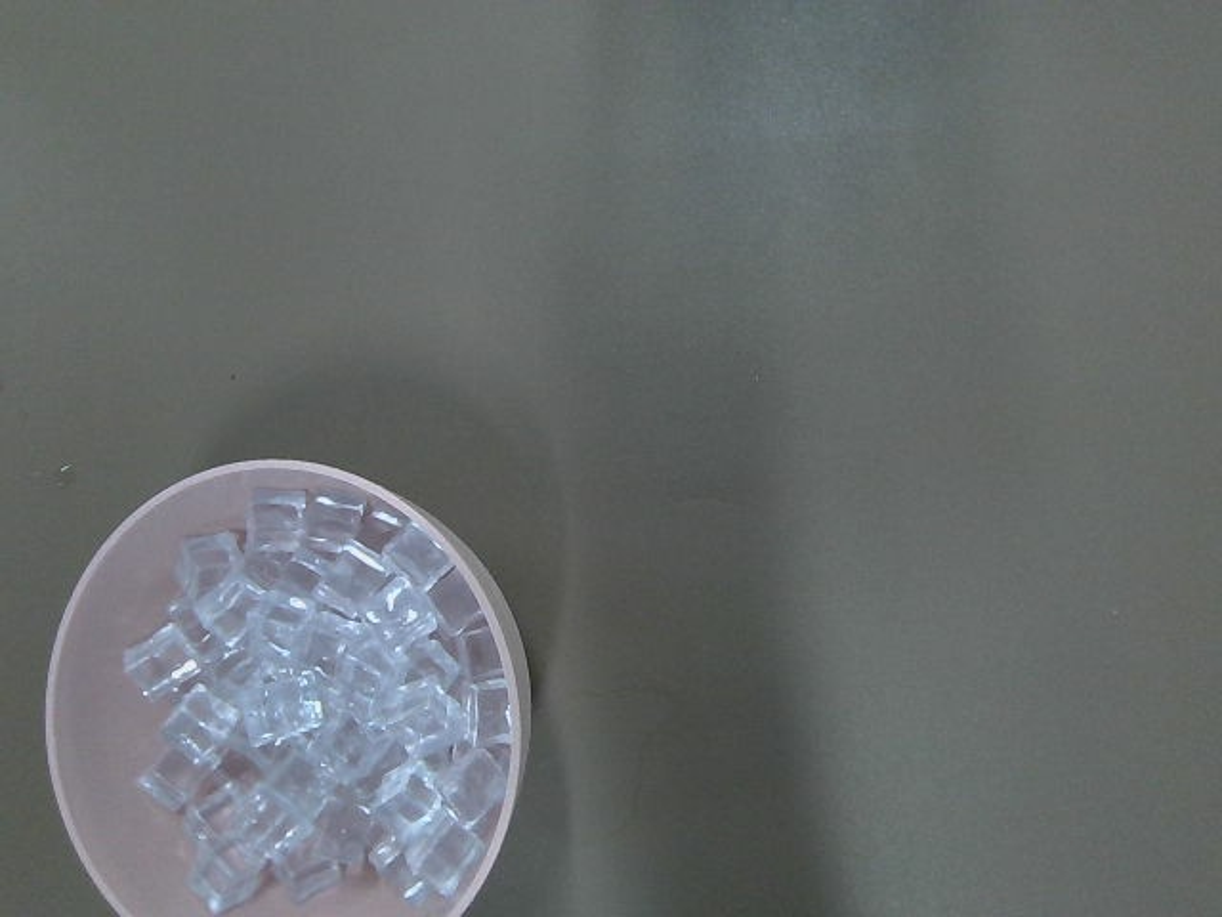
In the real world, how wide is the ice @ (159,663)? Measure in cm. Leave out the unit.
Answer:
2.7
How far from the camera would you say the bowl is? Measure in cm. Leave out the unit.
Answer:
37.0
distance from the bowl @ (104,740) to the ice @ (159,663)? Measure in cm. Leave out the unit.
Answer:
3.6
